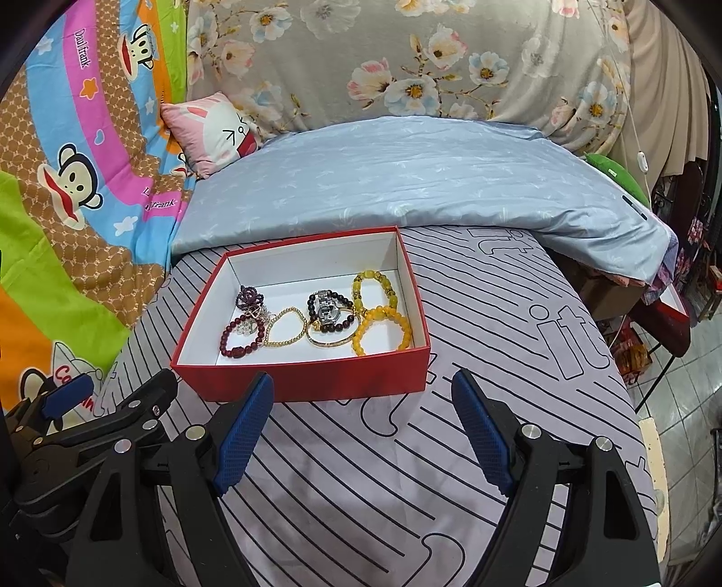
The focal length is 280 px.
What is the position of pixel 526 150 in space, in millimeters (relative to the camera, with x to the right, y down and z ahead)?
(559, -523, 727)

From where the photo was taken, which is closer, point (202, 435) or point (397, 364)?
point (202, 435)

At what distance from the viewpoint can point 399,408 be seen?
0.761ft

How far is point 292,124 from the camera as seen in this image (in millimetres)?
982

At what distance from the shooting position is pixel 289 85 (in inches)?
32.80

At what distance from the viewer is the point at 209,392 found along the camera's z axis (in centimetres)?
23.5

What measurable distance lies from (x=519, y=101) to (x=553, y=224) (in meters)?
0.819

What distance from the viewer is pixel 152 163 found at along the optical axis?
562 millimetres

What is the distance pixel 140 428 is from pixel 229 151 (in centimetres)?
104.9

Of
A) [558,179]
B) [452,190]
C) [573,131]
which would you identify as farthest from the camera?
[573,131]

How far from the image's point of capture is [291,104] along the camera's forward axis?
35.54 inches

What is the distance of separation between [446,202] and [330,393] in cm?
35.9

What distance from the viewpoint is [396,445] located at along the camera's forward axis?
209mm

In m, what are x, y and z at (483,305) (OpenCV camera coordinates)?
(0.139, 0.002, 0.302)

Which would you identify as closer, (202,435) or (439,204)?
(202,435)

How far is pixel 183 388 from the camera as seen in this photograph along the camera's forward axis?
263 millimetres

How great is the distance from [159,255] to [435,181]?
576 millimetres
